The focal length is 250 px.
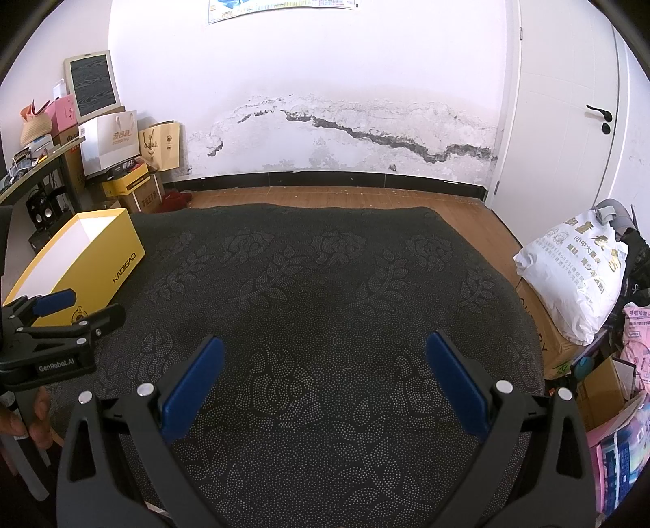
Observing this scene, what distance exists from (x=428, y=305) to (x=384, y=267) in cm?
9.4

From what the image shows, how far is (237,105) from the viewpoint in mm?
1265

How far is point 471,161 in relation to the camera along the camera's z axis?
1446 millimetres

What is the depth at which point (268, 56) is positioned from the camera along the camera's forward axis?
1.060 metres

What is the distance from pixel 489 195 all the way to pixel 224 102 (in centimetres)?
193.3

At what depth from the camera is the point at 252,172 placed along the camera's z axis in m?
1.588

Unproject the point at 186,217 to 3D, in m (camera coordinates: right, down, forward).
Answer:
(-0.323, -0.114, 0.504)

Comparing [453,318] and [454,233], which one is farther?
[454,233]

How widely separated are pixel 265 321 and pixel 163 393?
0.810 feet

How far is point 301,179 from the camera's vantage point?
1.614 m

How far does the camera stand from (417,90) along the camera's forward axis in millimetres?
1176

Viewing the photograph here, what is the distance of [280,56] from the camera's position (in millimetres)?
1067

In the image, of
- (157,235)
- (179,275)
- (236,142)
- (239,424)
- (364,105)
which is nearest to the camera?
(239,424)

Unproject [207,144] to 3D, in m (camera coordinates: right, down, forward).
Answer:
(-0.816, -0.839, 1.428)

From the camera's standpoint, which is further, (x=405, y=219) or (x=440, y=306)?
(x=405, y=219)

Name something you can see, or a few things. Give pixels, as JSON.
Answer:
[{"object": "cardboard box", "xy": [540, 325]}, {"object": "white printed plastic bag", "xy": [577, 272]}]

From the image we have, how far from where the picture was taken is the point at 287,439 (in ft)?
0.648

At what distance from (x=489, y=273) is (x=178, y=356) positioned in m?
0.496
